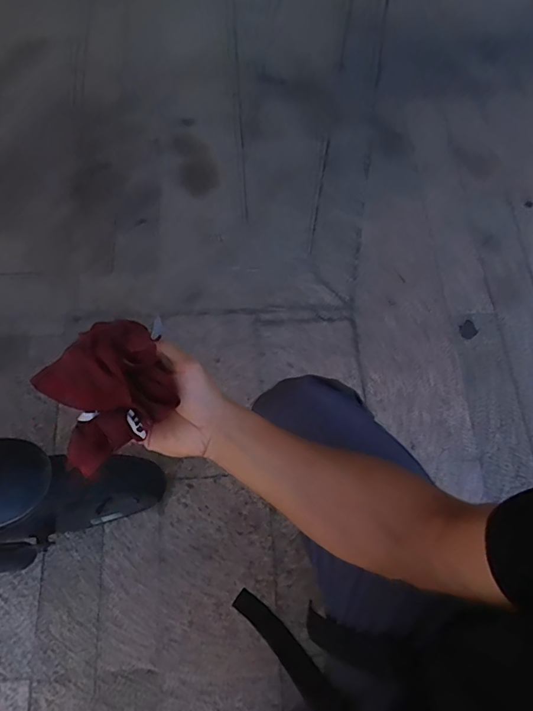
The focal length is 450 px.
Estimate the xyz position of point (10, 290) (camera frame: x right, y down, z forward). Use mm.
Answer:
(-517, -131, 902)

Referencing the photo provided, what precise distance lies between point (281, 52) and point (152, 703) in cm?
132.5

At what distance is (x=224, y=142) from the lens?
102.1 cm

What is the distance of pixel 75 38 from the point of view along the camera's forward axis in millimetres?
1114

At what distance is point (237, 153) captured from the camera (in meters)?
1.021

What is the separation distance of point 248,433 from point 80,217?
775mm

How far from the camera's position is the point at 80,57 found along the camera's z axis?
3.488 ft

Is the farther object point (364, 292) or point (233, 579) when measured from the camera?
point (364, 292)

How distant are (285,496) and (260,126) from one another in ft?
2.958

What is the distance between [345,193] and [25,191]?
70.2 centimetres

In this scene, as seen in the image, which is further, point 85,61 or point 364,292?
point 85,61

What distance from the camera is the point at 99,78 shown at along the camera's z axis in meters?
1.027

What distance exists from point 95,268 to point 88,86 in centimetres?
45.2

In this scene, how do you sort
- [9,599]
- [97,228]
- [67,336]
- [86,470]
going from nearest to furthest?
[86,470] < [9,599] < [67,336] < [97,228]

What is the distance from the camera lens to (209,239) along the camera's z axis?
3.095 ft

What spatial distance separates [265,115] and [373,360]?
0.613 metres

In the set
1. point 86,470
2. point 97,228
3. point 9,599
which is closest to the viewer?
point 86,470

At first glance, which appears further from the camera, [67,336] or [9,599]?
[67,336]

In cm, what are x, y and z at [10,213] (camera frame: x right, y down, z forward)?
(-54.2, -29.9, 94.3)

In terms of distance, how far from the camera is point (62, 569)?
753 mm

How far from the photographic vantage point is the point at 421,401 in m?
0.845

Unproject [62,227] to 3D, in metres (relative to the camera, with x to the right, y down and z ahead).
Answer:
(-0.433, -0.271, 0.946)

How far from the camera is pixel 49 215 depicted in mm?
947
